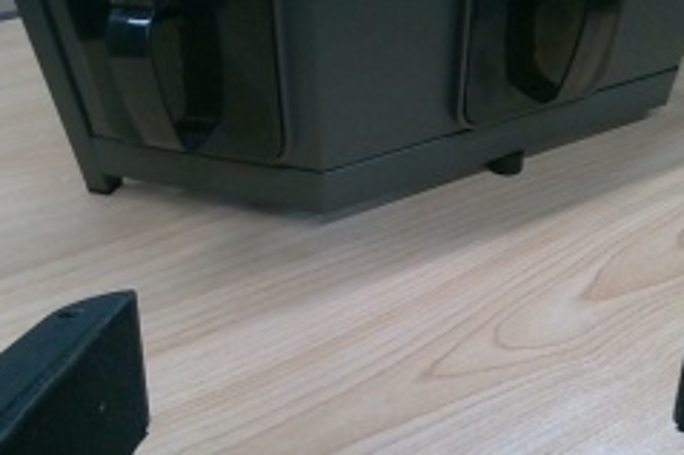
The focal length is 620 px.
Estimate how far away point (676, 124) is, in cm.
28.5
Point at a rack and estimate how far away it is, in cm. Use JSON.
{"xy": [367, 67], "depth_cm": 19.7}
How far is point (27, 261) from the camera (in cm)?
22.5
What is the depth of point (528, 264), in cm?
21.2
